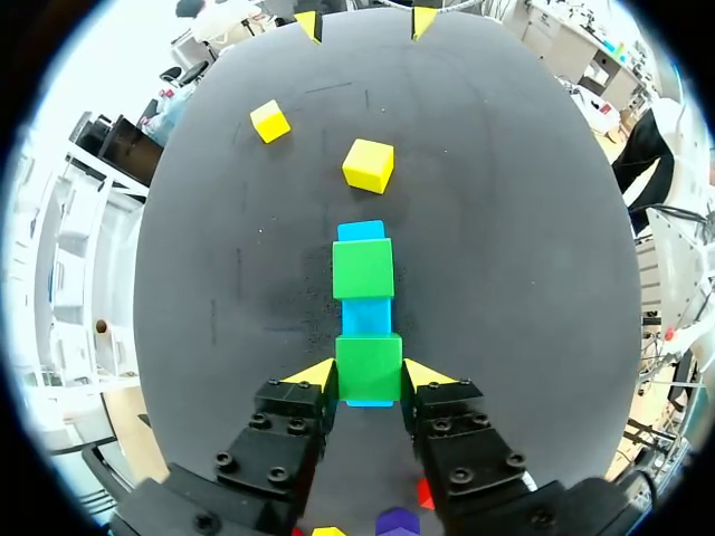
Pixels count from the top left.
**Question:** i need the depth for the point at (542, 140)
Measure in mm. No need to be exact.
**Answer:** 181

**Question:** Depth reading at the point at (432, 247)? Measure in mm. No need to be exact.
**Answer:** 175

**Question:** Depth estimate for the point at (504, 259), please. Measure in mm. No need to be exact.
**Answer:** 168

